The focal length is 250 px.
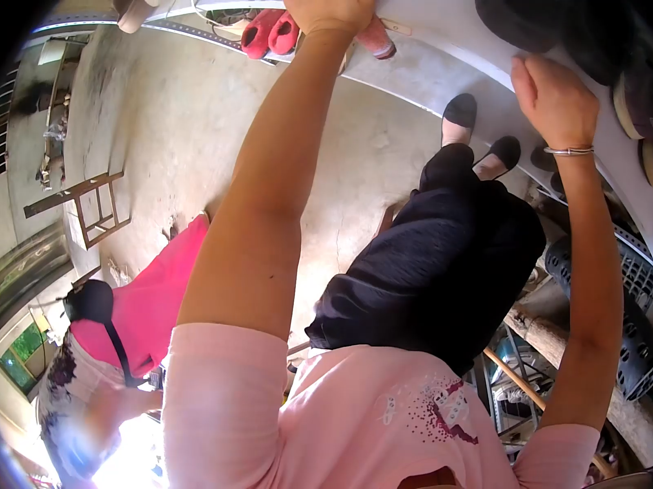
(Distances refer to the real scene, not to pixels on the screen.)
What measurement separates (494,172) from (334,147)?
576 millimetres

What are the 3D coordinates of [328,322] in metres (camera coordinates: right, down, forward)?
(0.003, 0.141, 0.440)

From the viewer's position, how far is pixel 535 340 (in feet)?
1.927

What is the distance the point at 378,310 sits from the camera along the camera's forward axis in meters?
0.418

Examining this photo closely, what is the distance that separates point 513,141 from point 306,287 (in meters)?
1.060

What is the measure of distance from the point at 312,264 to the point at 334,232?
0.202 meters

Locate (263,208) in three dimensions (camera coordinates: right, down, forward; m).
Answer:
(-0.040, -0.023, 0.153)

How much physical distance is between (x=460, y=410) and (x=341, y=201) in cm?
86.9

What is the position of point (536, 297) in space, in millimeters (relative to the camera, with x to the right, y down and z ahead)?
(985, 236, 861)

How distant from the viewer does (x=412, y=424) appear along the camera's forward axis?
166 millimetres

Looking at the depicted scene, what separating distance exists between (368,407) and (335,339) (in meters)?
0.237

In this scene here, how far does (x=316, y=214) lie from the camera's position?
3.477 ft

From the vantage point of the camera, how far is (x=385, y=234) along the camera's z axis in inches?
15.85

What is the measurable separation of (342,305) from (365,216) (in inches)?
23.24

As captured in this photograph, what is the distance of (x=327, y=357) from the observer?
0.371 metres

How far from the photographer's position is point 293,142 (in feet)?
0.570

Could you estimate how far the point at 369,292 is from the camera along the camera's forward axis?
41.0cm

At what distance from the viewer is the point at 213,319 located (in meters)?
0.138
